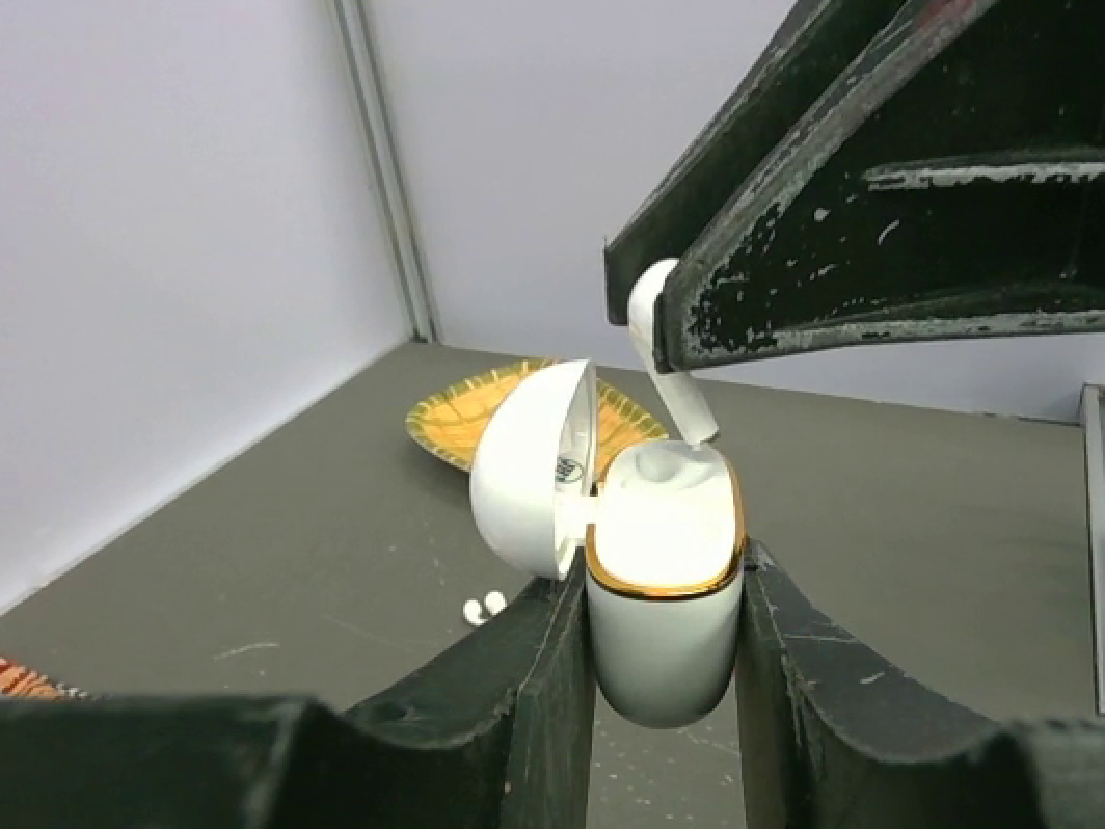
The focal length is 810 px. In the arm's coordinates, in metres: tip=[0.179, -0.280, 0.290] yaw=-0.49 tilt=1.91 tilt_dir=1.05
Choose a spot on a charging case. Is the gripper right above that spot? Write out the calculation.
Charging case: pixel (657, 526)
Where the gripper would land: (665, 560)
Offset right in the picture ≈ 0.001 m
Offset up in the picture ≈ -0.023 m (measured in the arm's xy plane; from this camera angle, the point appears above the landing spot)
Picture right, in the arm's axes = (cos(yaw), sin(yaw)) = (cos(-0.49), sin(-0.49)) = (0.882, -0.471)
Picture up, in the arm's axes = (-sin(yaw), cos(yaw)) = (0.471, 0.882)
Move = offset right · picture right + offset up · picture up = 0.001 · (0.882, -0.471) + (-0.023) · (0.471, 0.882) = (-0.010, -0.021) m
Goal = tip + move = (0.179, -0.280) + (-0.010, -0.021) = (0.169, -0.301) m
Distance to move = √((-0.010)² + (-0.021)²) = 0.023 m
Lined up (within 0.02 m)? 0.023 ≥ 0.02, so no
